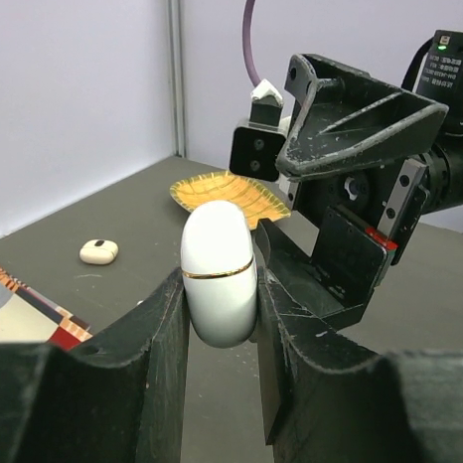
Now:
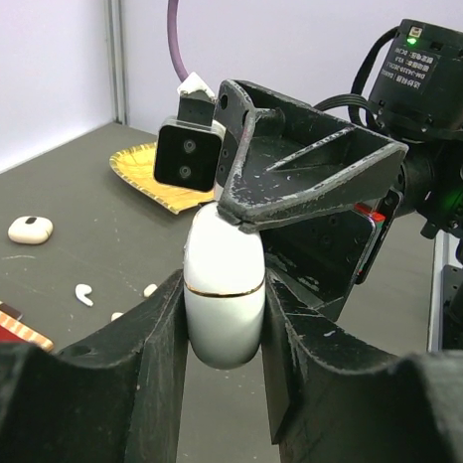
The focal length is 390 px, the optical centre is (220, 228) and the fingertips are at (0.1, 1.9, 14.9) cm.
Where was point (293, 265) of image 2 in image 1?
[327, 276]
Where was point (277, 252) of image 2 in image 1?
[316, 265]
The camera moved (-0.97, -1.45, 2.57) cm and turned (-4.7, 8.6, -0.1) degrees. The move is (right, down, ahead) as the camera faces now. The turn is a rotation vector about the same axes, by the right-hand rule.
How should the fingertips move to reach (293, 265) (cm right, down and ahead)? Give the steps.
In image 1: (327, 276)
Lens distortion: small
Without the rotation = (327, 276) rotated by (4.7, -8.6, 0.1) degrees = (266, 243)
Parallax in x = 266 - 293 = -27 px
Pixels from centre = 266 - 220 = 46 px
Depth = (focal length × move right - pixels from centre × move ahead) / parallax = (390 × (-0.97) - 46 × 2.57) / (-27) = (-378.3 - 118.22) / (-27) = -496.52 / (-27) = 18.4 cm
Right of the camera = (x - centre x) × depth / focal length = (293 - 220) × 18.4 / 390 = 3.4 cm
Down from the camera = (y - centre y) × depth / focal length = (265 - 228) × 18.4 / 390 = 1.7 cm
Offset = (right, down, depth) - fingertips = (3.4, 1.7, 18.4) - (0.1, 1.9, 14.9) = (3.3, -0.2, 3.5) cm
If I closed now, would that point be between the fingertips? no
